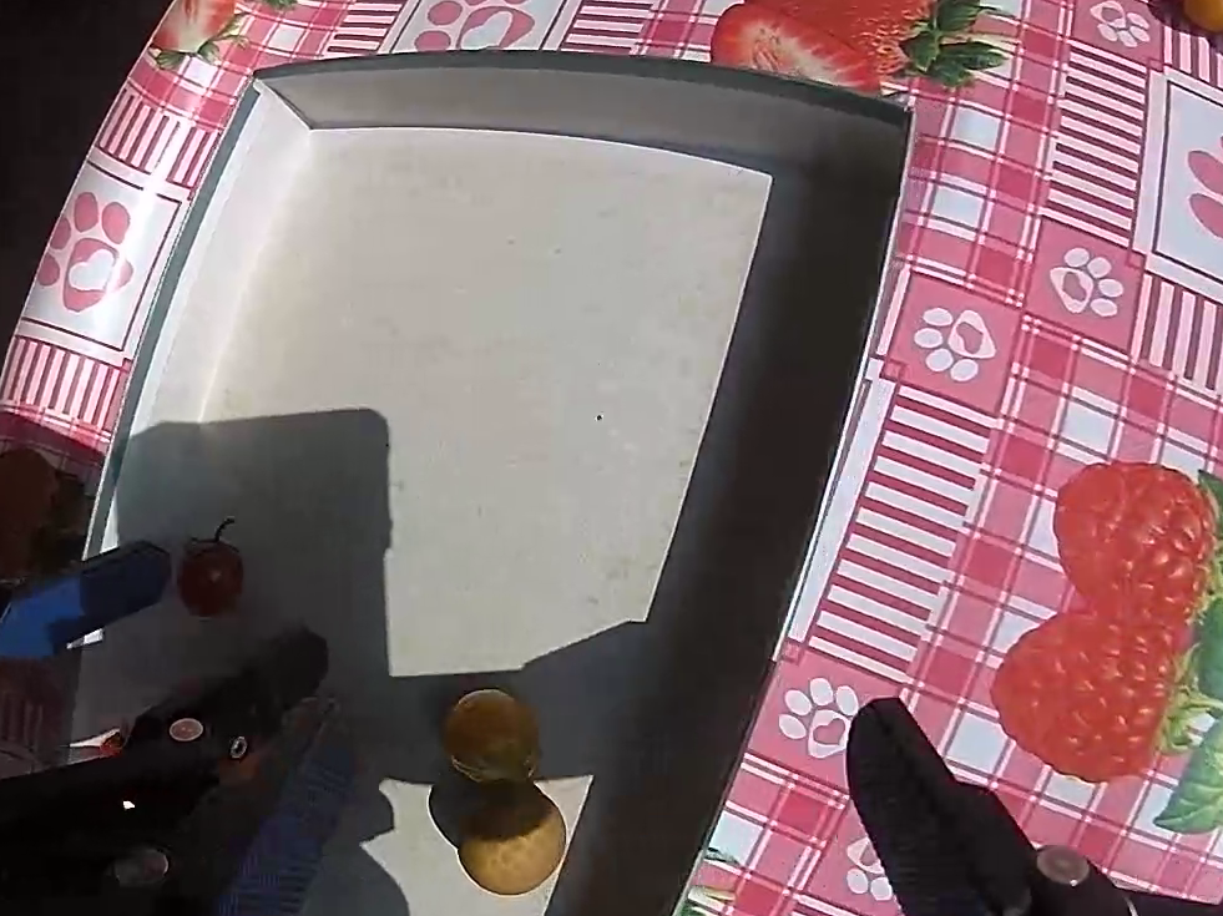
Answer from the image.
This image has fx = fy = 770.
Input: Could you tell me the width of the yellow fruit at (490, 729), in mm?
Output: 24 mm wide.
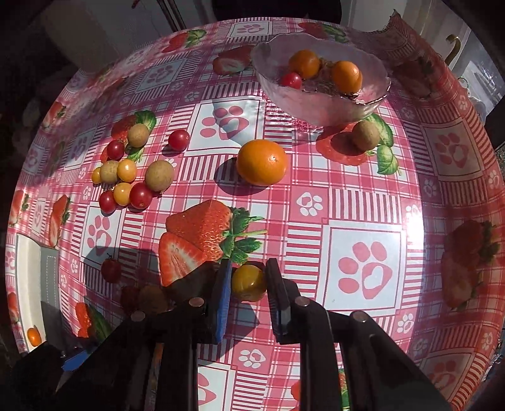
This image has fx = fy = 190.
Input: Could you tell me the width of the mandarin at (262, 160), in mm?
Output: 36 mm wide.
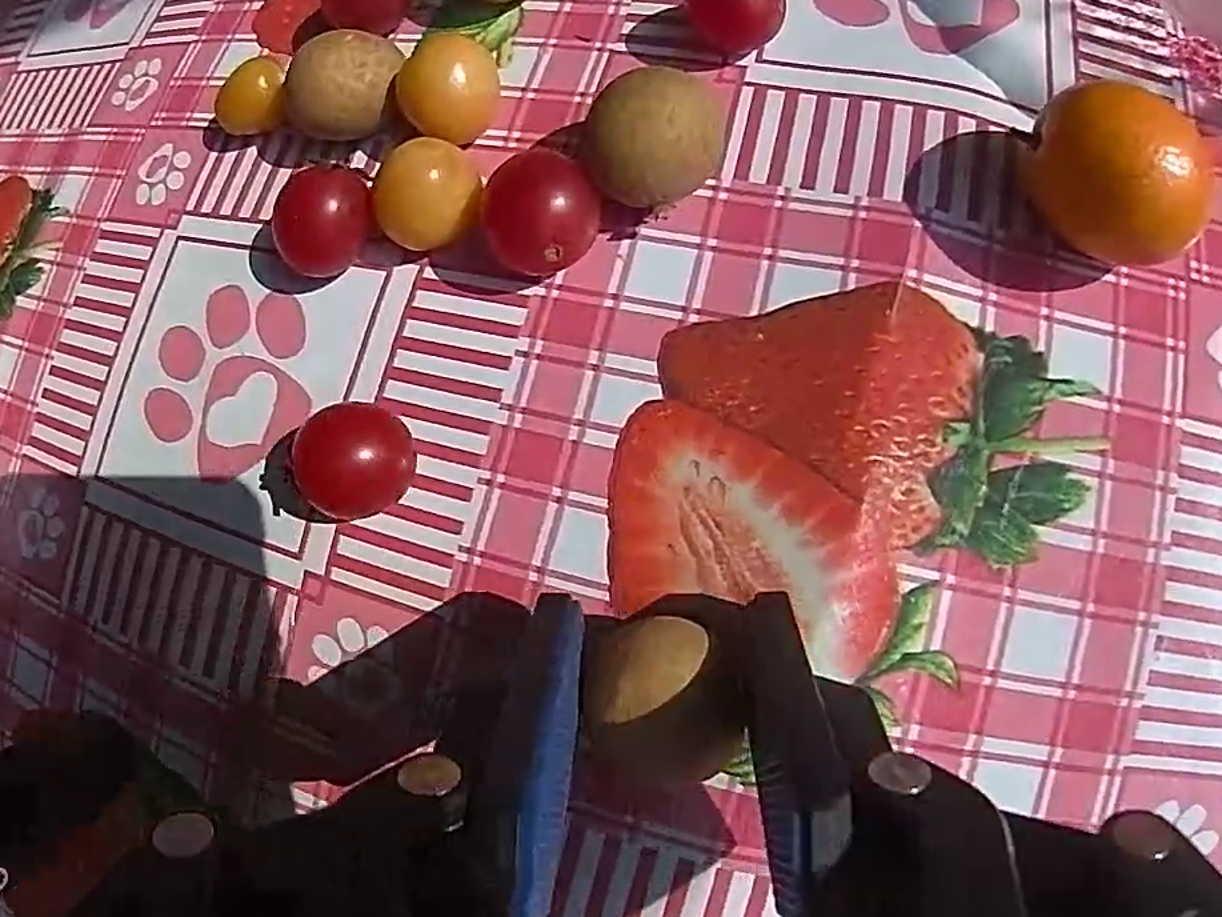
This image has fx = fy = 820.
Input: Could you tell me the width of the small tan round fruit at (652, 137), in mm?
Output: 26 mm wide.
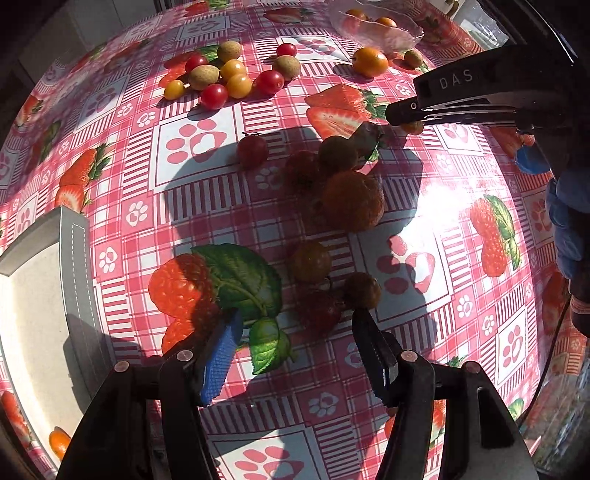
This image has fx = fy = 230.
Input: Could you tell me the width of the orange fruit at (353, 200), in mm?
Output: 36 mm wide.
